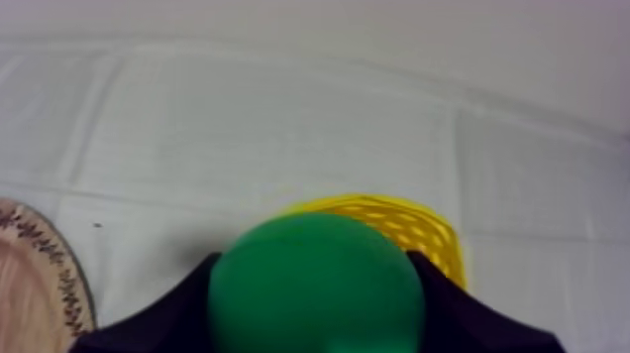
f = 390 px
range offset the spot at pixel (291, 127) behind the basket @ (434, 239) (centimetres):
10.2
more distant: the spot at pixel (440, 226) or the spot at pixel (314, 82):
spot at pixel (314, 82)
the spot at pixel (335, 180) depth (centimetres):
42.1
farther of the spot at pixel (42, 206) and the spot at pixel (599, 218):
spot at pixel (599, 218)
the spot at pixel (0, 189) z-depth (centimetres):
33.9
